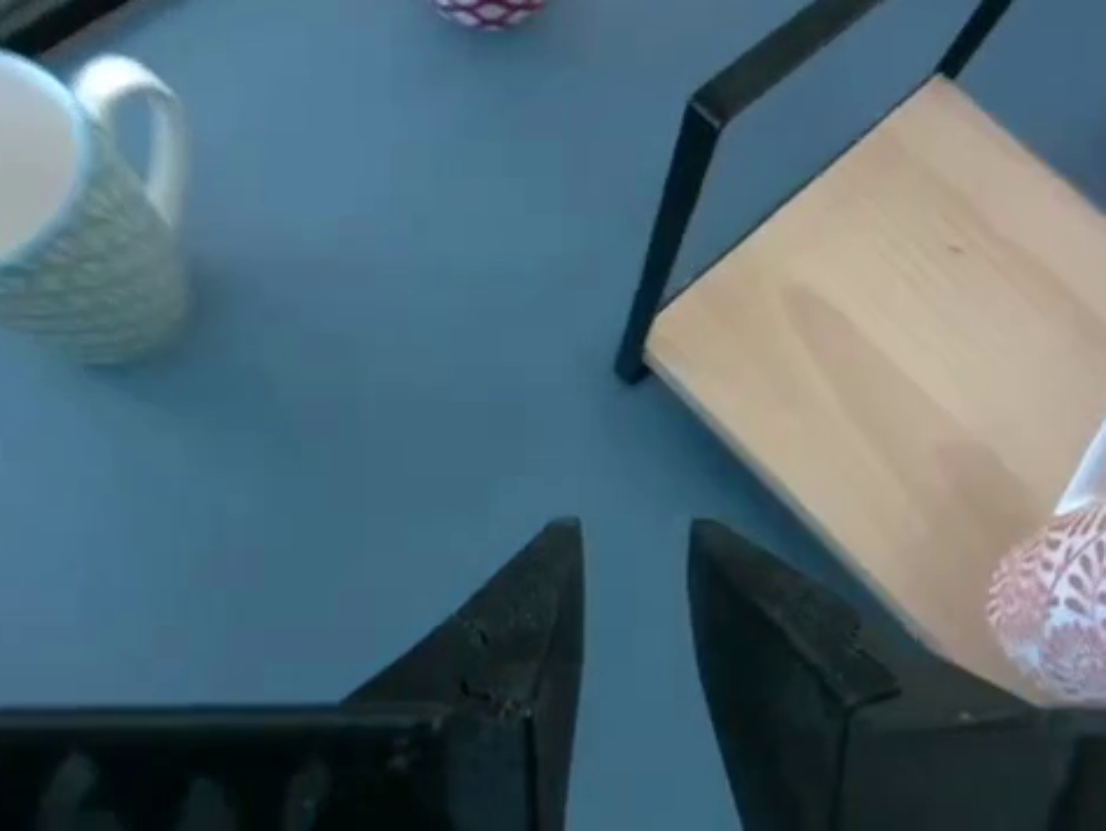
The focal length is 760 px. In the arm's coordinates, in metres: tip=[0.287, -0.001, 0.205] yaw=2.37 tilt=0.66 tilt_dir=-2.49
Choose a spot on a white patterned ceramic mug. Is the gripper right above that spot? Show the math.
White patterned ceramic mug: pixel (17, 201)
Going straight down, the gripper lands at: (535, 616)
Error right in the image ≈ -0.209 m
Error up in the image ≈ 0.154 m
Image right, in the arm's axes = (cos(yaw), sin(yaw)) = (cos(2.37), sin(2.37)) = (-0.717, 0.697)
Image up, in the arm's axes = (-sin(yaw), cos(yaw)) = (-0.697, -0.717)
Move = error right × image right + error up × image up = -0.209 × (-0.717, 0.697) + 0.154 × (-0.697, -0.717) = (0.043, -0.256) m
Goal = tip + move = (0.287, -0.001) + (0.043, -0.256) = (0.330, -0.257) m
Distance to move = √(0.043² + (-0.256)²) = 0.260 m
Lined up (within 0.02 m)? 0.260 ≥ 0.02, so no
